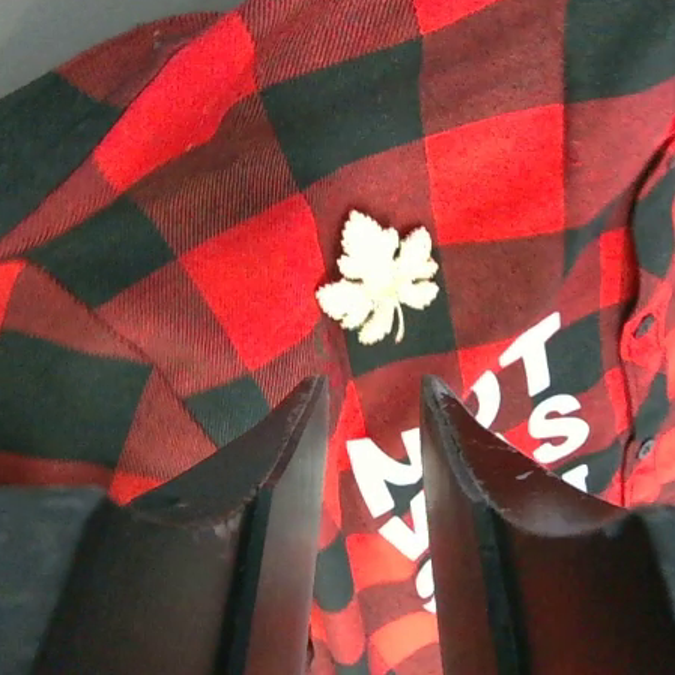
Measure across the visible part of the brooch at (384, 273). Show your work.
Actual span: about 3.5 cm
Opposite edges: (358, 339), (399, 238)
Span in the image = sqrt((399 - 358)^2 + (339 - 238)^2) = 109 px
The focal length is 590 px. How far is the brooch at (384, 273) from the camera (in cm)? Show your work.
Distance = focal length * actual span / span in the image = 590 * 3.5 / 109 = 18.9 cm
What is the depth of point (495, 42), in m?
0.141
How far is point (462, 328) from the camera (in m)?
0.204
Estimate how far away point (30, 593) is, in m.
0.031
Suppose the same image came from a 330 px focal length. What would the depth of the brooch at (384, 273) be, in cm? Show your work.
Distance = focal length * actual span / span in the image = 330 * 3.5 / 109 = 10.6 cm
